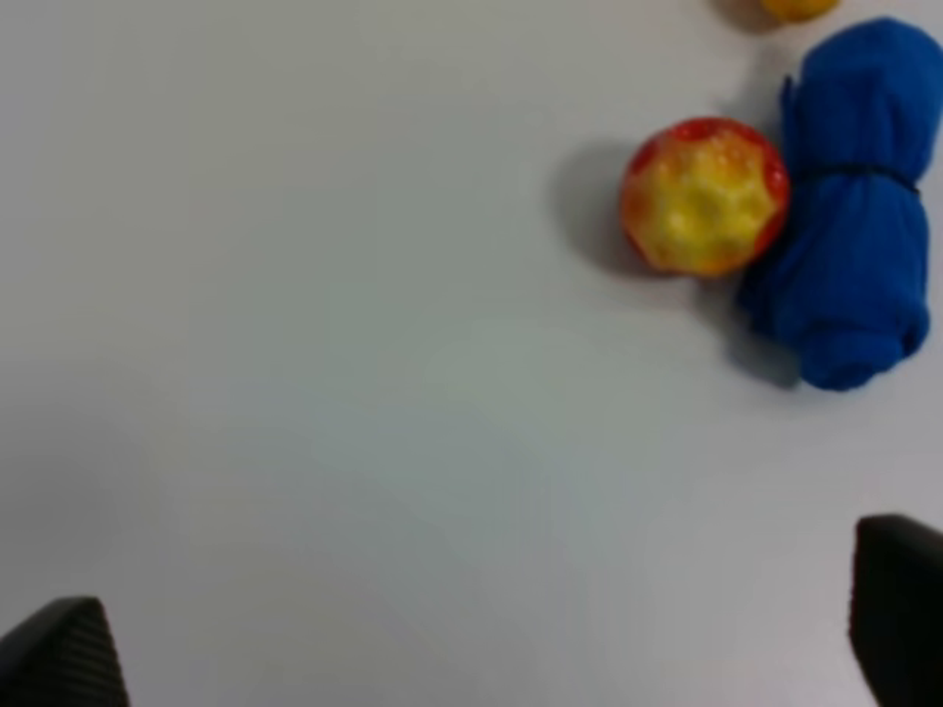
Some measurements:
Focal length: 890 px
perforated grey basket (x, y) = No perforated grey basket in this image.
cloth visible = YES.
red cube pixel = Not visible.
